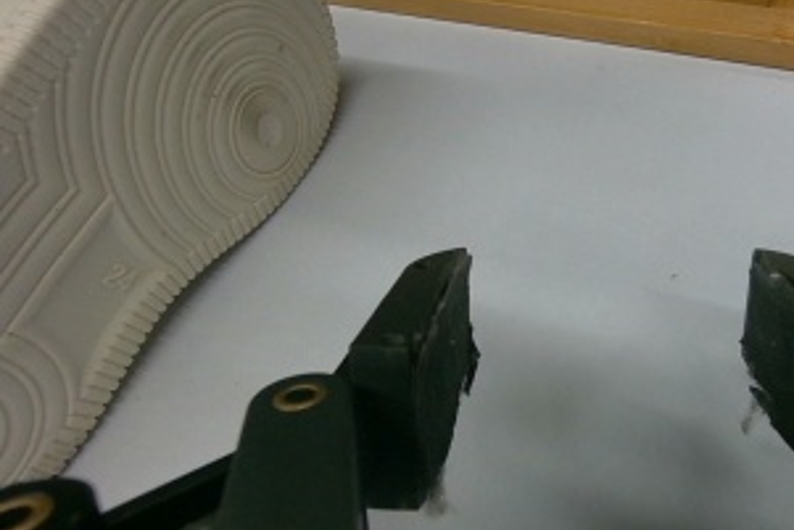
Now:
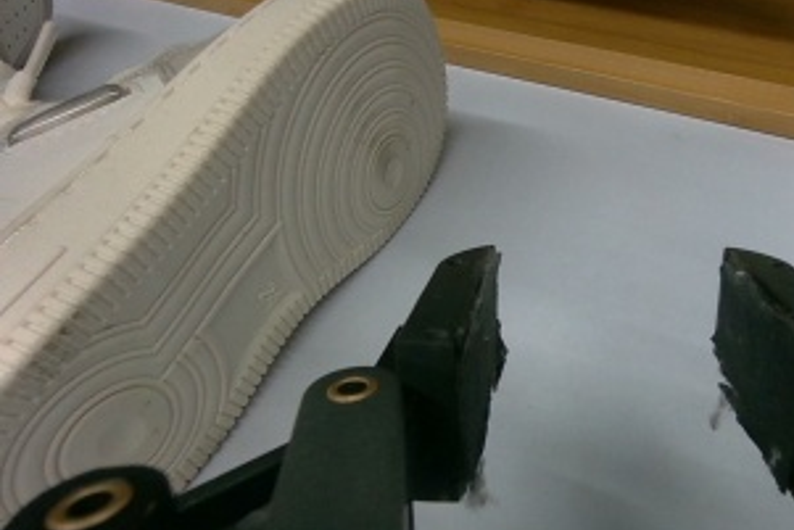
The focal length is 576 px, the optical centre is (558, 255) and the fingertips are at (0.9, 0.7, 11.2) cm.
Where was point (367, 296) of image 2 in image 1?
[261, 269]
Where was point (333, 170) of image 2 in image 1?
[179, 130]
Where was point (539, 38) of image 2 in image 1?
out of view
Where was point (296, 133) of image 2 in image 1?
[111, 88]
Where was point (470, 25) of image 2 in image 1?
out of view
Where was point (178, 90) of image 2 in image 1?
out of view
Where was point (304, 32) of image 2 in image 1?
out of view
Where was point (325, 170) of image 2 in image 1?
[167, 131]
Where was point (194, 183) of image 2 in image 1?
out of view
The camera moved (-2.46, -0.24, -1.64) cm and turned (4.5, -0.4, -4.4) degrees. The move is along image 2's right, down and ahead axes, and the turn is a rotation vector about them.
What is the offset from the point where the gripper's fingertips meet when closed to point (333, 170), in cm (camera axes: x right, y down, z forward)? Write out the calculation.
Match in image 1: (179, 130)
Lens distortion: small
With the camera's turn undone = (179, 130) rotated by (-4.5, 0.4, 4.4) degrees = (199, 149)
Shift in x = 199 − 333 = -134 px
Pixels from centre = 199 − 558 = -359 px
Depth = (focal length × move right − pixels from centre × move ahead) / shift = (576 × (-2.46) − (-359) × (-1.64)) / (-134) = (-1416.96 − 588.76) / (-134) = -2005.72 / (-134) = 15.0 cm
Right of the camera = (x − centre x) × depth / focal length = (333 − 558) × 15.0 / 576 = -5.9 cm
Down from the camera = (y − centre y) × depth / focal length = (170 − 255) × 15.0 / 576 = -2.2 cm
From the fingertips = (right, down, depth) − fingertips = (-5.9, -2.2, 15.0) − (0.9, 0.7, 11.2) = (-6.8, -2.9, 3.8) cm
If I closed now, would that point be between the fingertips? no
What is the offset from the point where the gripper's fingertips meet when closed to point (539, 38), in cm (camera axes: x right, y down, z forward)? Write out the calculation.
Match in image 1: out of view, so can't triangulate
Depth ≈ 24.9 cm
Right of the camera = (x − centre x) × depth / focal length = (539 − 558) × 24.9 / 576 = -0.8 cm
Down from the camera = (y − centre y) × depth / focal length = (38 − 255) × 24.9 / 576 = -9.4 cm
From the fingertips = (right, down, depth) − fingertips = (-0.8, -9.4, 24.9) − (0.9, 0.7, 11.2) = (-1.7, -10.1, 13.7) cm
If I closed now, would that point be between the fingertips? no
